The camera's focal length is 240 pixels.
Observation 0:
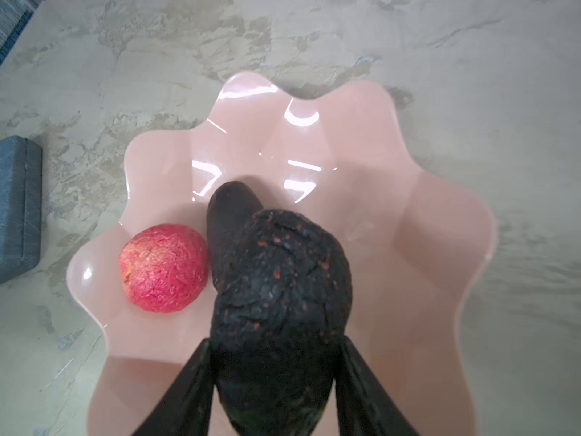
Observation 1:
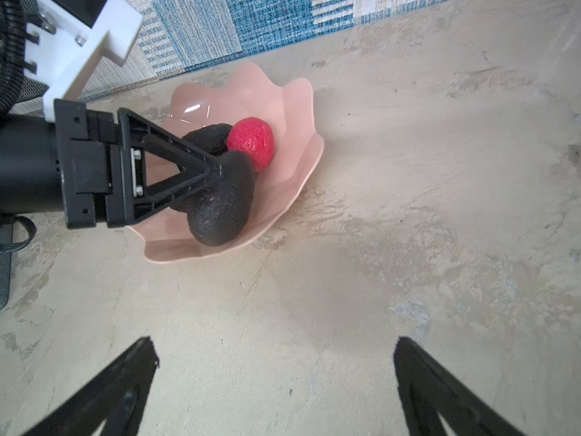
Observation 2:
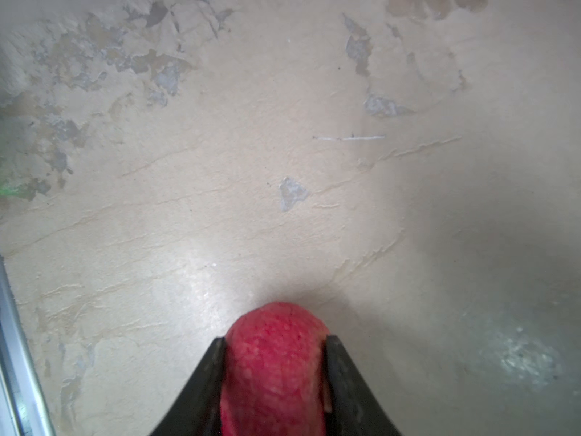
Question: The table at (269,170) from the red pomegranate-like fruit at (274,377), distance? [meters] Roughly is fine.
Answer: 0.10 metres

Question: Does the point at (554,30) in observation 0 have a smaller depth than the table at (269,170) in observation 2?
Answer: nope

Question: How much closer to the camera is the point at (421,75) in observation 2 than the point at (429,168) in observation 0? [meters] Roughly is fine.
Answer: 0.06 metres

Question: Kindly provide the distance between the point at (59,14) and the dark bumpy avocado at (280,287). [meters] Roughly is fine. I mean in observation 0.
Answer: 0.61 metres

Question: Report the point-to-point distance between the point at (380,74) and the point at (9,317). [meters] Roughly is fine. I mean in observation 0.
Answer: 0.44 metres

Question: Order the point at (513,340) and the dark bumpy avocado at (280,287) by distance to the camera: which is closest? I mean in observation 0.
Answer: the dark bumpy avocado at (280,287)

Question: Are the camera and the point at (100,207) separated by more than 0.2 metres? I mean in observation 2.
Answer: nope

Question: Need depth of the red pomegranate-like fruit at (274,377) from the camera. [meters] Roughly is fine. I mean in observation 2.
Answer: 0.08 metres

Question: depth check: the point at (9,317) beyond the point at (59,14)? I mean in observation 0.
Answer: nope

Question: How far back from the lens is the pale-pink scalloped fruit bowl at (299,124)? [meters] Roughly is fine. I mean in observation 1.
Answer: 0.28 metres

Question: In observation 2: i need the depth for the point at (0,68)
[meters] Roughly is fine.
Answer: 0.16 metres

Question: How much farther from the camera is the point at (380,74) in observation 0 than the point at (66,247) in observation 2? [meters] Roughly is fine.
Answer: 0.10 metres

